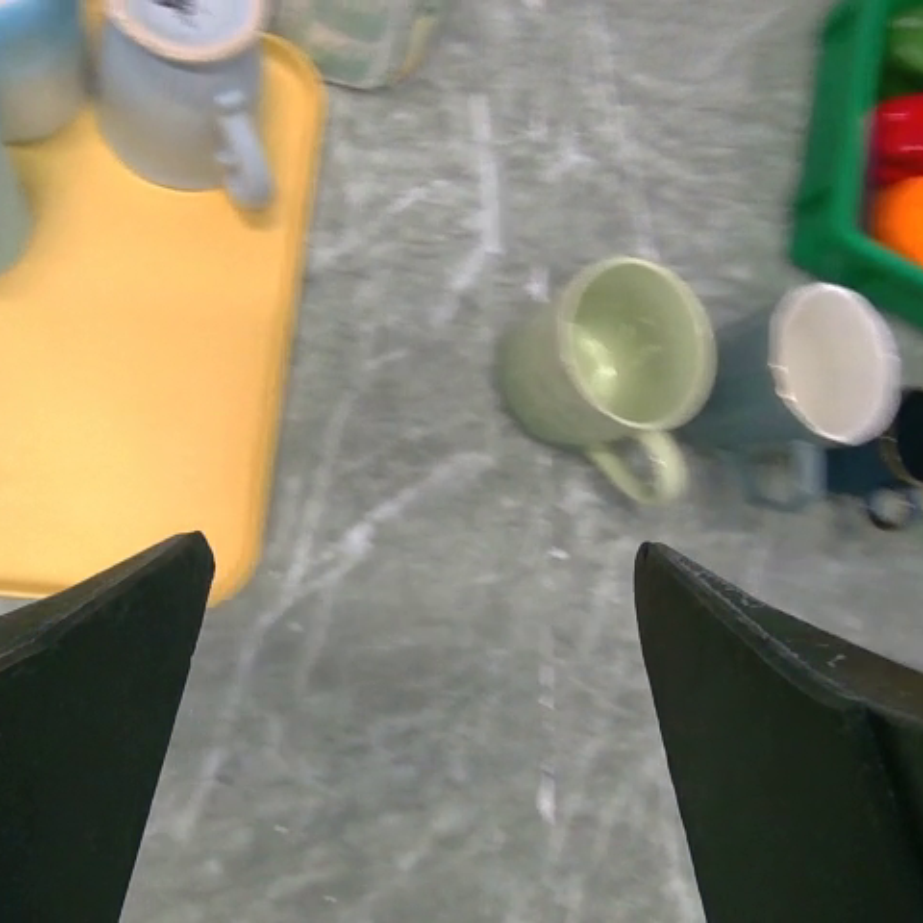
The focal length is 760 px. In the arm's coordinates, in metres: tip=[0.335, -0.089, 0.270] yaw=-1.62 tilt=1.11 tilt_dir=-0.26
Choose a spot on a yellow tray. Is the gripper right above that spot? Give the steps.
Yellow tray: pixel (49, 404)
Where the gripper would land: (244, 586)
Offset right in the picture ≈ -0.096 m
Offset up in the picture ≈ 0.082 m
Picture right, in the arm's axes = (cos(yaw), sin(yaw)) = (cos(-1.62), sin(-1.62)) = (-0.049, -0.999)
Picture up, in the arm's axes = (-sin(yaw), cos(yaw)) = (0.999, -0.049)
Move = offset right × picture right + offset up × picture up = -0.096 × (-0.049, -0.999) + 0.082 × (0.999, -0.049) = (0.087, 0.092) m
Target = tip + move = (0.335, -0.089) + (0.087, 0.092) = (0.422, 0.003) m
Distance to move = √(0.087² + 0.092²) = 0.127 m
Lined up (within 0.02 m)? 0.127 ≥ 0.02, so no
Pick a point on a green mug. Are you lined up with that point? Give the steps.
Green mug: pixel (606, 356)
Where the gripper would land: (244, 586)
Offset right in the picture ≈ 0.204 m
Offset up in the picture ≈ 0.143 m
Picture right, in the arm's axes = (cos(yaw), sin(yaw)) = (cos(-1.62), sin(-1.62)) = (-0.049, -0.999)
Picture up, in the arm's axes = (-sin(yaw), cos(yaw)) = (0.999, -0.049)
Move = offset right × picture right + offset up × picture up = 0.204 × (-0.049, -0.999) + 0.143 × (0.999, -0.049) = (0.133, -0.211) m
Target = tip + move = (0.335, -0.089) + (0.133, -0.211) = (0.468, -0.300) m
Distance to move = √(0.133² + (-0.211)²) = 0.249 m
Lined up (within 0.02 m)? 0.249 ≥ 0.02, so no
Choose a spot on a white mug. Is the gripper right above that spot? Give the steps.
White mug: pixel (833, 362)
Where the gripper would land: (244, 586)
Offset right in the picture ≈ 0.292 m
Offset up in the picture ≈ 0.125 m
Picture right, in the arm's axes = (cos(yaw), sin(yaw)) = (cos(-1.62), sin(-1.62)) = (-0.049, -0.999)
Picture up, in the arm's axes = (-sin(yaw), cos(yaw)) = (0.999, -0.049)
Move = offset right × picture right + offset up × picture up = 0.292 × (-0.049, -0.999) + 0.125 × (0.999, -0.049) = (0.111, -0.298) m
Target = tip + move = (0.335, -0.089) + (0.111, -0.298) = (0.446, -0.387) m
Distance to move = √(0.111² + (-0.298)²) = 0.318 m
Lined up (within 0.02 m)? 0.318 ≥ 0.02, so no
